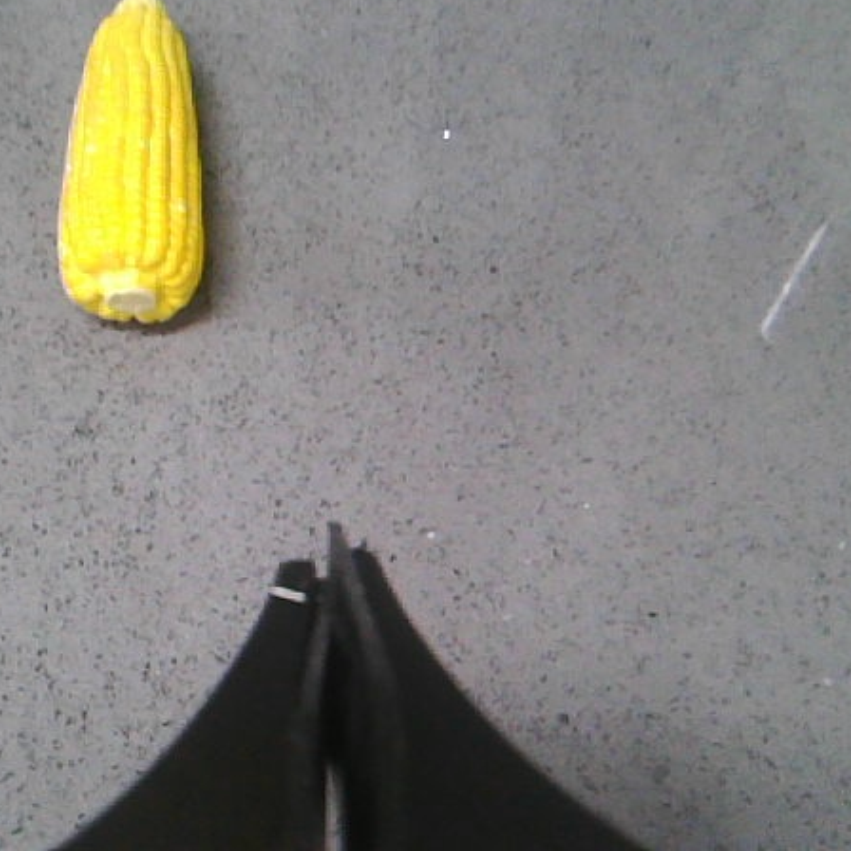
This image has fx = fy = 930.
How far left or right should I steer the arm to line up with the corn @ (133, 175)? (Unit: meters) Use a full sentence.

The left/right displacement of the corn @ (133, 175) relative to the tool tip is 0.069 m to the left.

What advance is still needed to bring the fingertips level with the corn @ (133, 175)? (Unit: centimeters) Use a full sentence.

The approach depth from the fingertips to the corn @ (133, 175) is about 23.7 cm.

